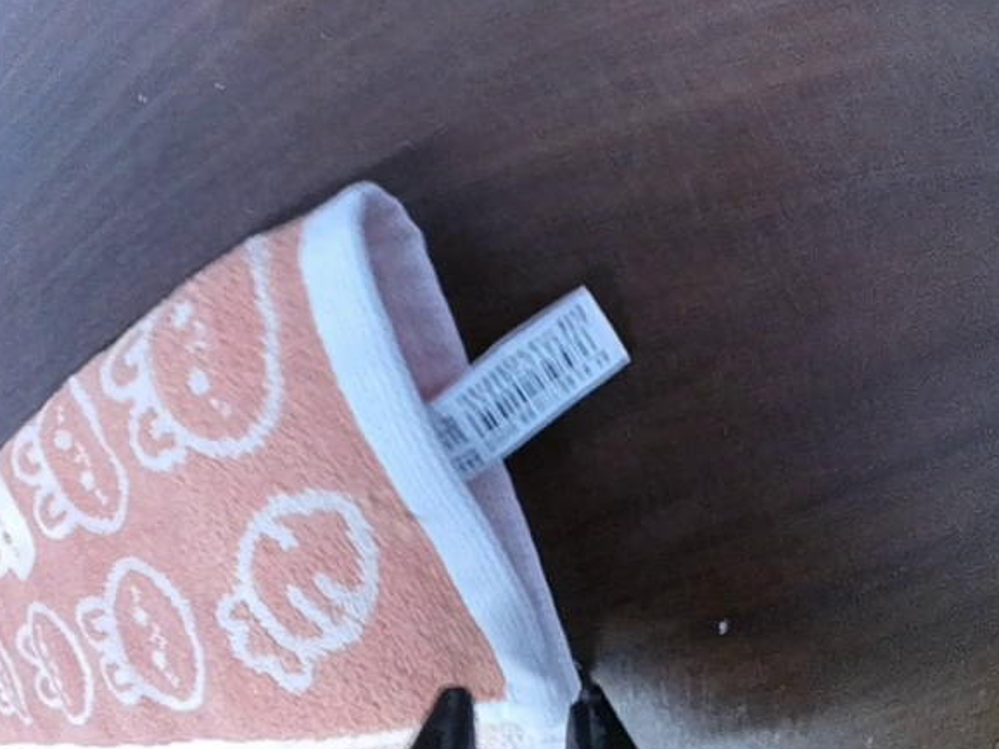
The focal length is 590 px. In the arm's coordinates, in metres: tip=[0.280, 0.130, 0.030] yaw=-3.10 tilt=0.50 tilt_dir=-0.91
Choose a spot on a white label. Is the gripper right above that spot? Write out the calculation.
White label: at (566, 352)
Spot straight below the gripper: (529, 697)
Offset right in the image ~ 0.006 m
Offset up in the image ~ 0.062 m
Image right, in the arm's axes = (cos(yaw), sin(yaw)) = (cos(-3.10), sin(-3.10)) = (-0.999, -0.042)
Image up, in the arm's axes = (-sin(yaw), cos(yaw)) = (0.042, -0.999)
Move = offset right * image right + offset up * image up = 0.006 * (-0.999, -0.042) + 0.062 * (0.042, -0.999) = (-0.003, -0.062) m
Target = tip + move = (0.280, 0.130) + (-0.003, -0.062) = (0.277, 0.068) m
Distance to move = sqrt((-0.003)**2 + (-0.062)**2) = 0.062 m
Lined up (within 0.02 m)? 0.062 >= 0.02, so no
